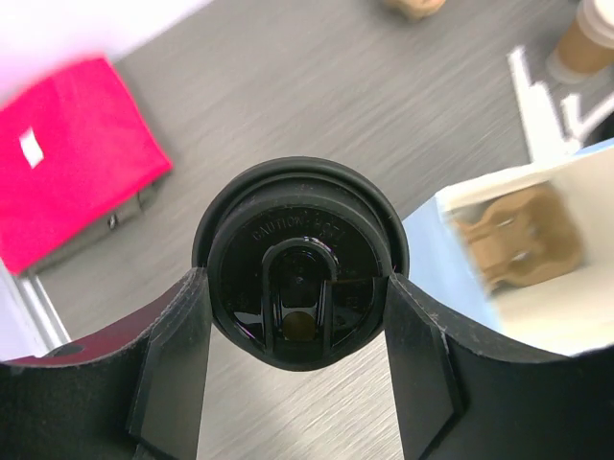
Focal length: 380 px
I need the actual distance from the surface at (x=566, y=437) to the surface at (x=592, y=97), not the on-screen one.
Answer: 619 millimeters
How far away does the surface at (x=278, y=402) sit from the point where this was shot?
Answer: 457 millimeters
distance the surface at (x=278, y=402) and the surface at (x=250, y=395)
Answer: 35 millimeters
